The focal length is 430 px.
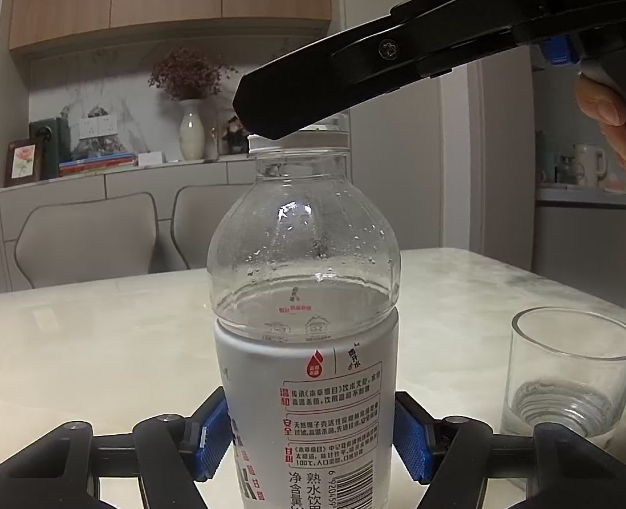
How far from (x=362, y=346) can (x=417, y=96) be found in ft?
5.17

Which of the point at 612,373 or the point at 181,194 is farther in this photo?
the point at 181,194

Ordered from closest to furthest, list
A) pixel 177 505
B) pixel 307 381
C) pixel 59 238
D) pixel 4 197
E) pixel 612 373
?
pixel 177 505
pixel 307 381
pixel 612 373
pixel 59 238
pixel 4 197

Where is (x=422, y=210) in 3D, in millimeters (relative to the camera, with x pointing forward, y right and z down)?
(1594, 416, -173)

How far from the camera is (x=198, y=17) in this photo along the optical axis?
134.6 centimetres

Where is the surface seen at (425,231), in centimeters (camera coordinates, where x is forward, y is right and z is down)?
(161.4, 43.3, -9.2)

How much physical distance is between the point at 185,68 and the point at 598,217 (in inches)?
74.31

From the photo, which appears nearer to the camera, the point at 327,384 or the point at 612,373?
the point at 327,384

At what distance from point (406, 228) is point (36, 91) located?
1.63 meters

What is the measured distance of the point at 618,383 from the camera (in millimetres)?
146

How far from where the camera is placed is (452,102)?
57.37 inches

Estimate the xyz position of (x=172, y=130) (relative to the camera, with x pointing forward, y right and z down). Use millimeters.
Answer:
(1628, -566, -511)

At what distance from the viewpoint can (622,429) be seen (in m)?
0.21

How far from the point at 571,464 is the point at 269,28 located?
1.77 m

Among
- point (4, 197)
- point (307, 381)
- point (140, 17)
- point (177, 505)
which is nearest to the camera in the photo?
point (177, 505)

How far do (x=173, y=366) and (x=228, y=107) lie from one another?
1.50 m

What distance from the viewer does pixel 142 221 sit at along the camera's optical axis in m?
1.14

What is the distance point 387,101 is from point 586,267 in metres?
1.22

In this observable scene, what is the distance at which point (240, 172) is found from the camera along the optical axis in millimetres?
1403

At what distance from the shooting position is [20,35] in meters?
1.16

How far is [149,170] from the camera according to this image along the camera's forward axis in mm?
1314

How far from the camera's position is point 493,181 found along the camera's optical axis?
1.36 metres

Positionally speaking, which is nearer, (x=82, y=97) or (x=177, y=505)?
(x=177, y=505)
